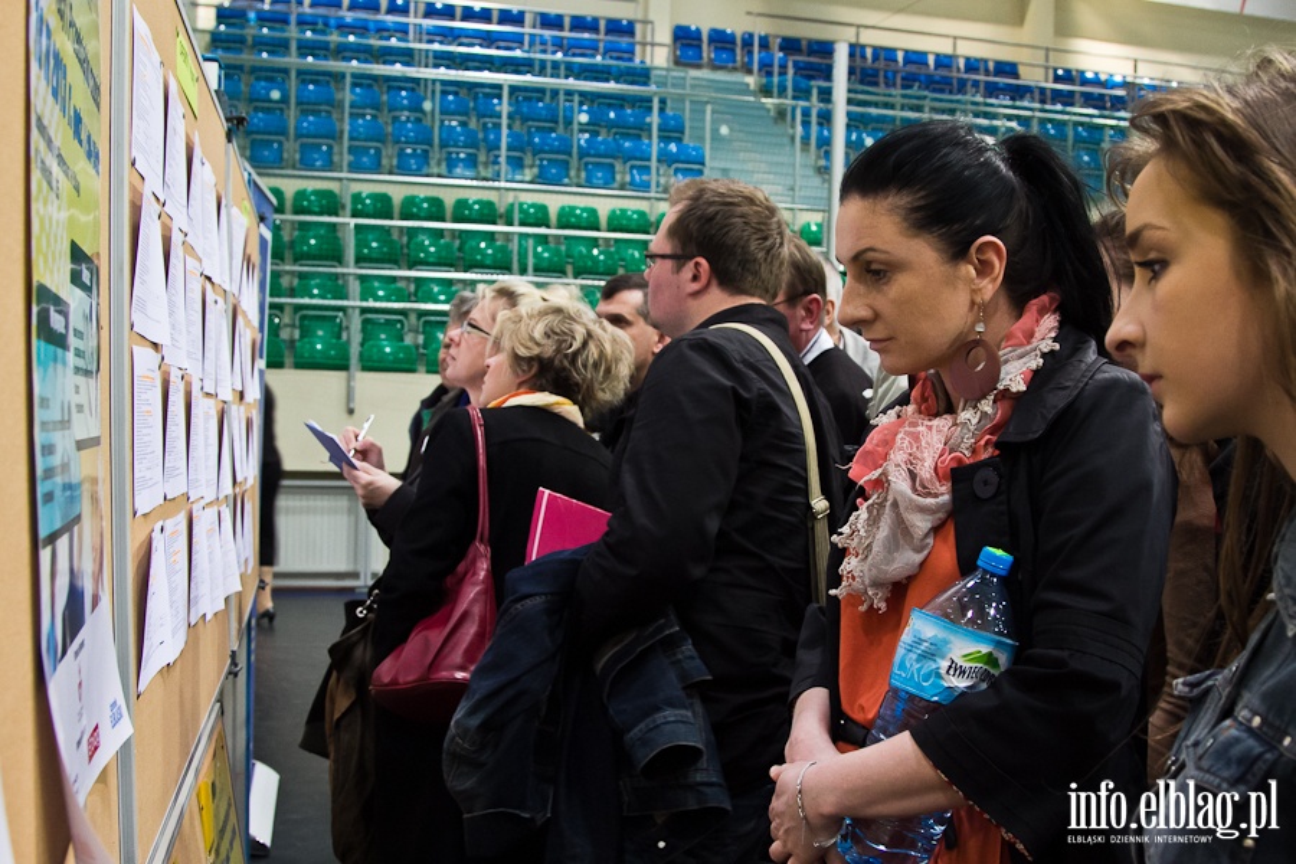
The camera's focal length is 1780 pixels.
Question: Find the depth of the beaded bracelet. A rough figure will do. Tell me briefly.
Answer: In this image, the depth of the beaded bracelet is roughly 211cm.

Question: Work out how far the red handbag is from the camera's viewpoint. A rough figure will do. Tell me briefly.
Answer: The red handbag has a depth from the camera of 308cm.

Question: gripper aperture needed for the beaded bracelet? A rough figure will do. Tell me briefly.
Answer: In reality, the beaded bracelet is 5cm wide.

